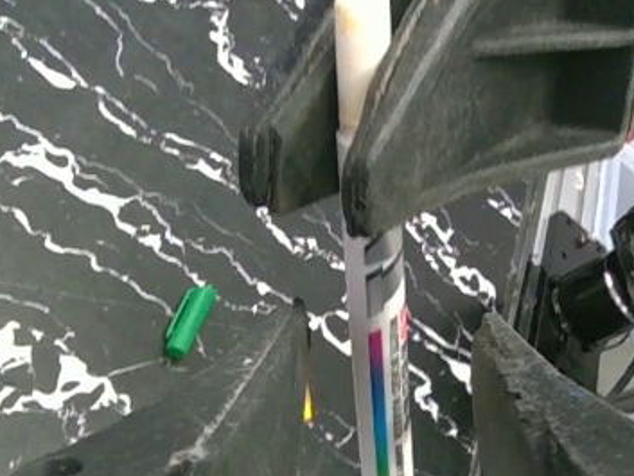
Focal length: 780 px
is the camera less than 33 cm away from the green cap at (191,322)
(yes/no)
No.

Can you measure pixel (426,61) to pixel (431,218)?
46.7 cm.

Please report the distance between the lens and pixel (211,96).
50.5 cm.

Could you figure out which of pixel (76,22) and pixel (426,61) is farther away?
Pixel (76,22).

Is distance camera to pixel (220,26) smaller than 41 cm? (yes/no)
No.

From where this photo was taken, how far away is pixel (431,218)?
57.2 cm.

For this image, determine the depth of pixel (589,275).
57.1 cm.

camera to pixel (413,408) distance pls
48.2 cm.

